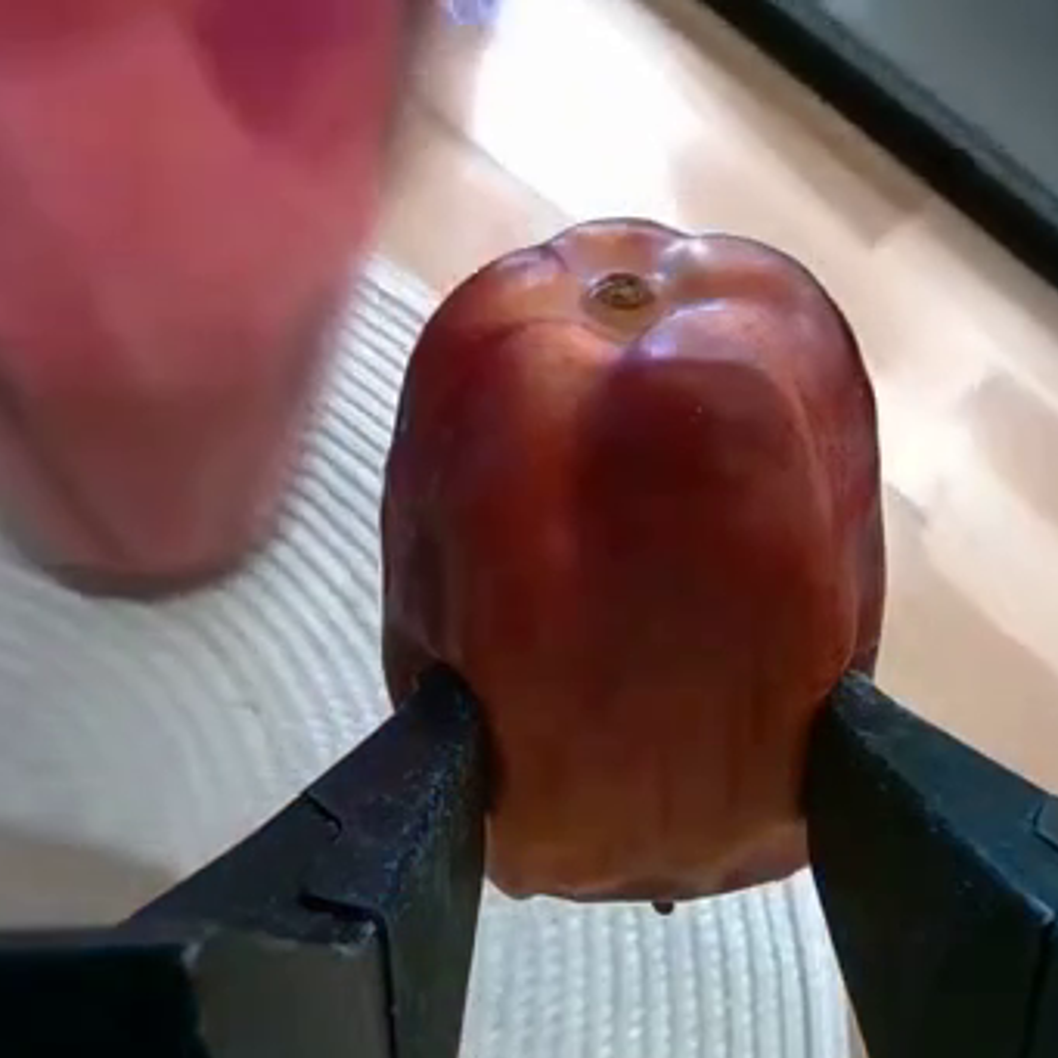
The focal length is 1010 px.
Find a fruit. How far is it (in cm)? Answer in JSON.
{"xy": [634, 569], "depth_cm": 9.2}
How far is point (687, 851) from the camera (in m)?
0.104
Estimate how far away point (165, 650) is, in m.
0.196
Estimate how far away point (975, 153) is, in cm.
34.7
